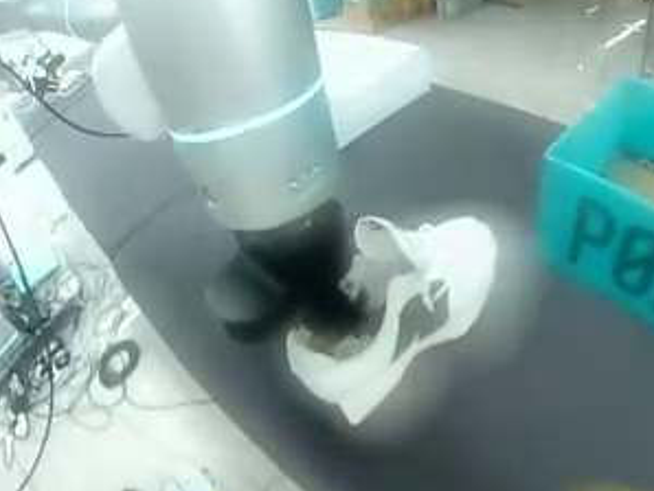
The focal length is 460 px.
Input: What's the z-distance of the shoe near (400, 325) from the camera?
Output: 43.3 centimetres.
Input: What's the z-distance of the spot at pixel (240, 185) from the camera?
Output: 26.8 centimetres.
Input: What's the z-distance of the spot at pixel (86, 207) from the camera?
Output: 95.6 centimetres.
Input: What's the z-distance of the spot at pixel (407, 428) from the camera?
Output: 43.9 centimetres.
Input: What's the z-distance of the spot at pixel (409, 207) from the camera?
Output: 66.3 centimetres.
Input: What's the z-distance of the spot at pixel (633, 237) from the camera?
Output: 40.3 centimetres.
